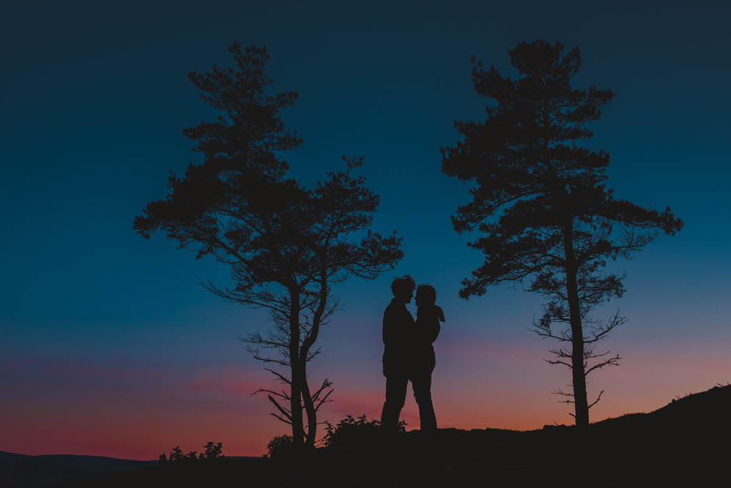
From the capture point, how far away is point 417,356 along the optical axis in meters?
9.91

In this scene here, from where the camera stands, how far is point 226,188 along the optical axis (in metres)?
19.4

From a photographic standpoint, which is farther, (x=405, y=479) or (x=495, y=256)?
(x=495, y=256)

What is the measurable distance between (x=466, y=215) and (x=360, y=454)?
35.1ft

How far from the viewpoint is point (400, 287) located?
998 cm

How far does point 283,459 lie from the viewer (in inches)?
396

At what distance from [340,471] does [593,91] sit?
14.1 metres

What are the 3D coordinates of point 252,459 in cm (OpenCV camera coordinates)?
(-176, 335, 1036)

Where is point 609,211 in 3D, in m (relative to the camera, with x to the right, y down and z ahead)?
(6.61, -0.87, 18.18)

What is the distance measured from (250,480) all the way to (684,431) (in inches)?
241

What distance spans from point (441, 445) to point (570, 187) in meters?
10.5

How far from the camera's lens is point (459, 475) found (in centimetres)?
816

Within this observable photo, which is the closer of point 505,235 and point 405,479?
point 405,479

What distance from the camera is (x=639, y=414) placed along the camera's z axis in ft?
38.4

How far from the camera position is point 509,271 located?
62.2ft

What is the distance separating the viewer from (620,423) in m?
10.9

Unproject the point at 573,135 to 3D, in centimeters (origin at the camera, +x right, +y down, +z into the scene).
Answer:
(586, -305, 1894)

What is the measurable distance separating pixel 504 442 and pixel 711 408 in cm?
327

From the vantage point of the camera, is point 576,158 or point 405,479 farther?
point 576,158

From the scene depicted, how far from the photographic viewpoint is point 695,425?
9.69 m

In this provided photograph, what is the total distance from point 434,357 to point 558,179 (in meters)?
10.4
